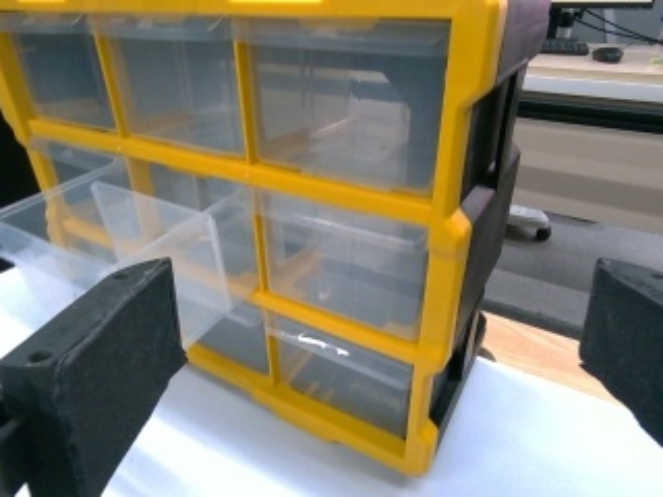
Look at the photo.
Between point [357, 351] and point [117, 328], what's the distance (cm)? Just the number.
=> 23.3
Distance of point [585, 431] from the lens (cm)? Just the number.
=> 34.9
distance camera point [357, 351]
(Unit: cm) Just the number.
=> 29.4
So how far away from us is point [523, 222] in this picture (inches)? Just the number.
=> 70.0
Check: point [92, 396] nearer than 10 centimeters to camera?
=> Yes.
